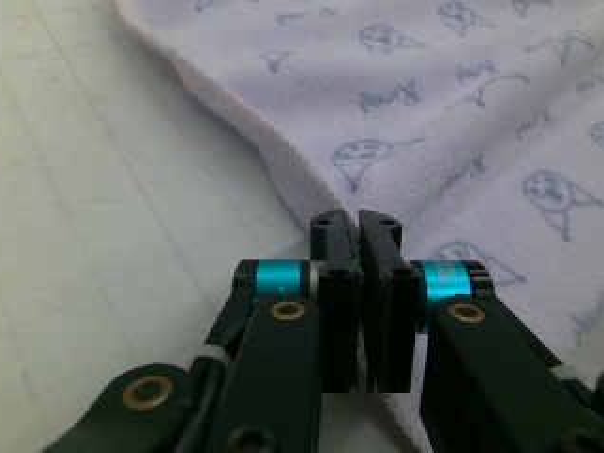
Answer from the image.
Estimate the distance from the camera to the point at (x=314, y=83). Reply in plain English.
It's 0.145m away.
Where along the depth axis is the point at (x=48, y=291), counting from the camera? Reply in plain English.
0.099m.
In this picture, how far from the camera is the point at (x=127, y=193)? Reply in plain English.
Roughly 0.119m from the viewpoint.
